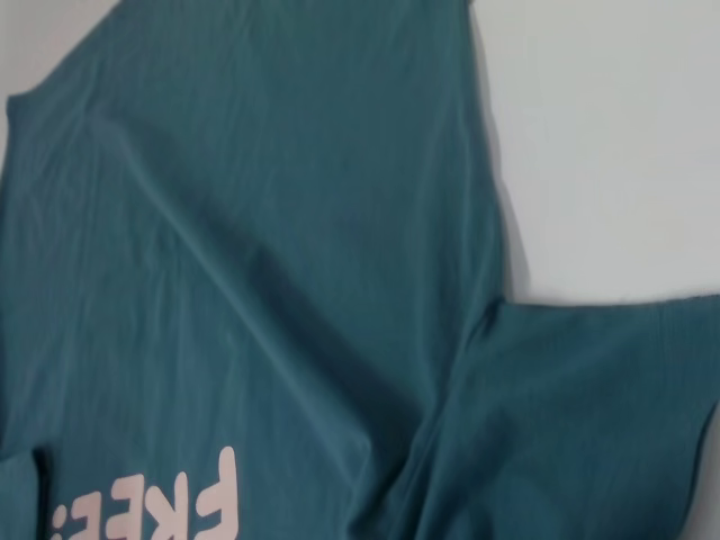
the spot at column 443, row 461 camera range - 9.7 inches
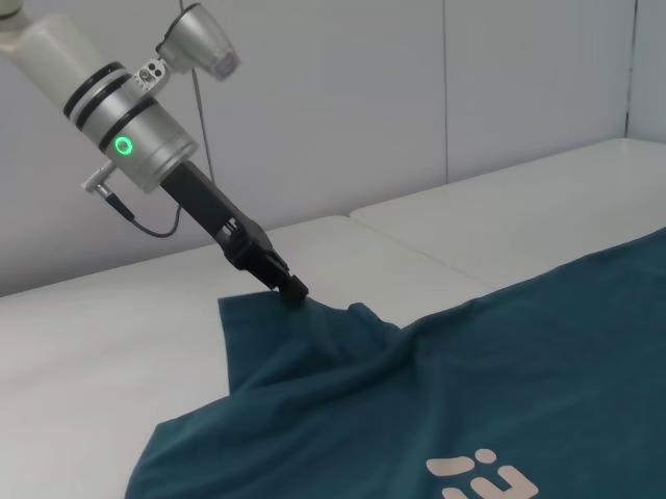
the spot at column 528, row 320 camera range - 22.9 inches
